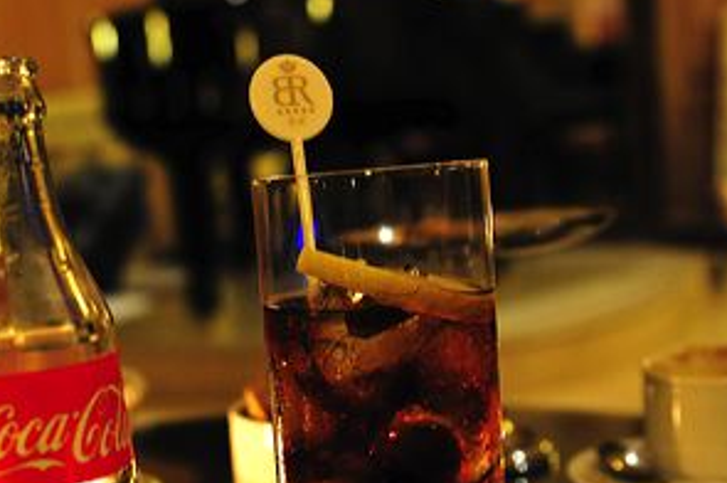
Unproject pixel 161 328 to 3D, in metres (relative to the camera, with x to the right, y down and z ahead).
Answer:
(-0.72, 0.31, 4.27)

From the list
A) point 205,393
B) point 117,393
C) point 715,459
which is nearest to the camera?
point 117,393

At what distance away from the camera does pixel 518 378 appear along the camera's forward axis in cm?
384

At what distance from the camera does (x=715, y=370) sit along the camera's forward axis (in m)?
0.97

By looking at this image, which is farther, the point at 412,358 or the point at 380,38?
the point at 380,38

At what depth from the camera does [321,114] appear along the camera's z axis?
59 cm

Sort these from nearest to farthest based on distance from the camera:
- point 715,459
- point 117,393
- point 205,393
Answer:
1. point 117,393
2. point 715,459
3. point 205,393

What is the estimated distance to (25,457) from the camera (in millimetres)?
510

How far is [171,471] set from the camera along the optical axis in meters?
1.11

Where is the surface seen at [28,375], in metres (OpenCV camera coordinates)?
(-0.14, 0.06, 0.51)

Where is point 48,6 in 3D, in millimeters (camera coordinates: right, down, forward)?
(-2026, -1513, 7797)

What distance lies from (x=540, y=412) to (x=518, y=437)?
0.22 metres

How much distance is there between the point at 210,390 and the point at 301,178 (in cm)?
339

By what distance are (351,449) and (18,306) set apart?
0.57 ft

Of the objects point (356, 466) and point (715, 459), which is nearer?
point (356, 466)

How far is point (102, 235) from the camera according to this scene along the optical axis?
445 centimetres

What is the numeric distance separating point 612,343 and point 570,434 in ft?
10.0

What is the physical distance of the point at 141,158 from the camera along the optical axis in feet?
23.1

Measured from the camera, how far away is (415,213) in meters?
0.60

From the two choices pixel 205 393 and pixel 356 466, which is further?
pixel 205 393

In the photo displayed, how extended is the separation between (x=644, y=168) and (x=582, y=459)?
19.1ft

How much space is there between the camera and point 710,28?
6623mm

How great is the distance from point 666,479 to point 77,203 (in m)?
3.93
